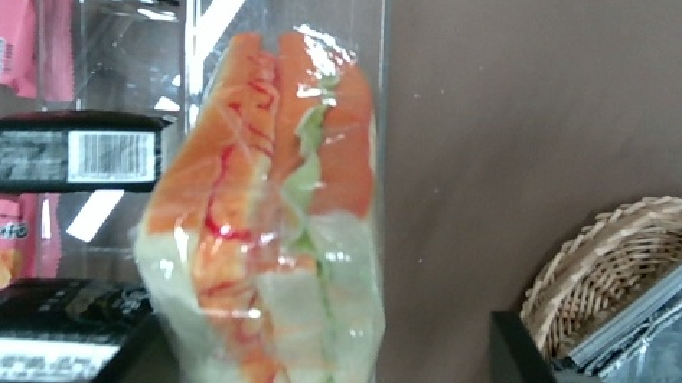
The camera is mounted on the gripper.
How do I get my jaws over to the sandwich at (273, 242)? Need all three directions.
Answer: Left by 1.0 centimeters, up by 3.6 centimeters, back by 3.9 centimeters.
